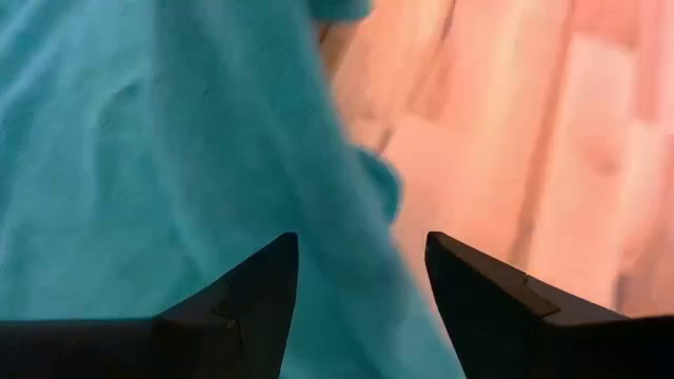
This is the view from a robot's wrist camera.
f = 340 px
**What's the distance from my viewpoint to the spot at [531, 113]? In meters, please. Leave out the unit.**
0.219

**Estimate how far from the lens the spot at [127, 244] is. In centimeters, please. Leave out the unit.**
15.9

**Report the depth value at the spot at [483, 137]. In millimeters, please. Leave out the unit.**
207

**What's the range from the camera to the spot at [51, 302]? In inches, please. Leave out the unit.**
5.8

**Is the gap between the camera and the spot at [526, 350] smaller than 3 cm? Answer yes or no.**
No.

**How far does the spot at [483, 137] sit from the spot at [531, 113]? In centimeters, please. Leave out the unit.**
4.2

